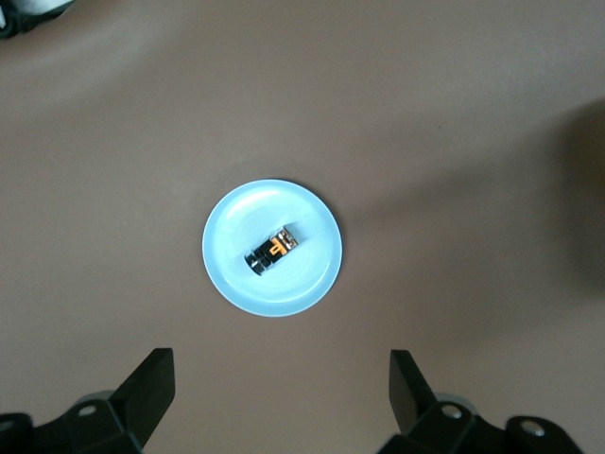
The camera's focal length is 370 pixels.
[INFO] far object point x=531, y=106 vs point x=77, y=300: point x=77, y=300
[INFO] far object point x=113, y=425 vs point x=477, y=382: point x=477, y=382
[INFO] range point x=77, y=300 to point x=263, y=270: 29.2 cm
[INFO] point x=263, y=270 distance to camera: 47.8 cm
